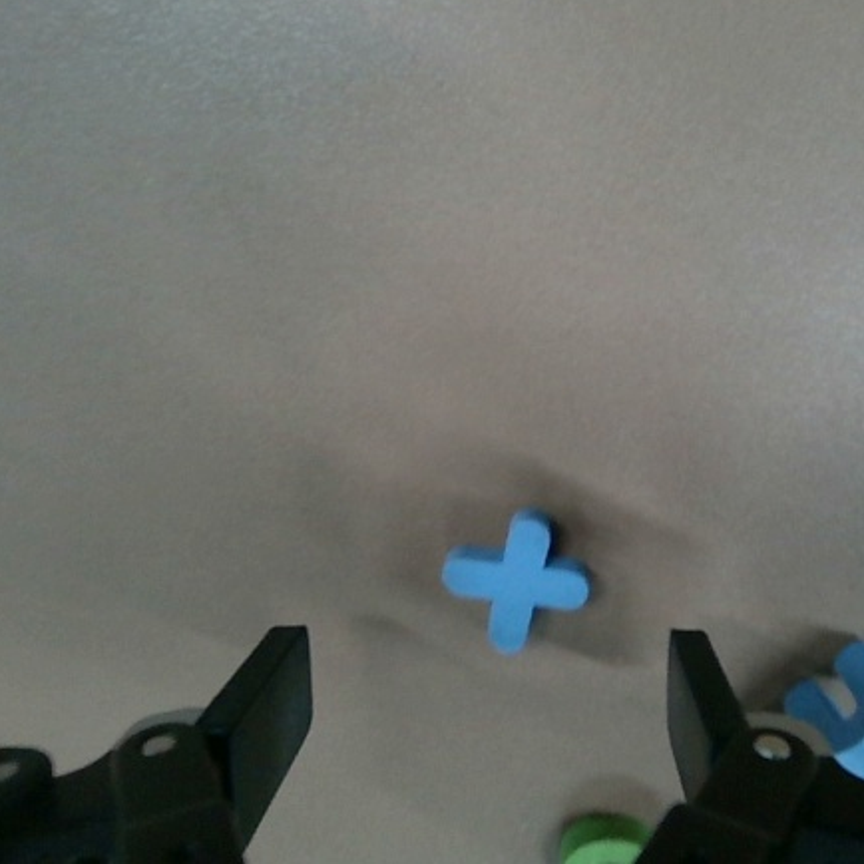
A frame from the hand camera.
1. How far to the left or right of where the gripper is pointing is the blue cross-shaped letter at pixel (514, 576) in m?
Right: 0.006 m.
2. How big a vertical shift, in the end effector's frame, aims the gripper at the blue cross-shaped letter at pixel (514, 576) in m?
Up: 0.027 m.
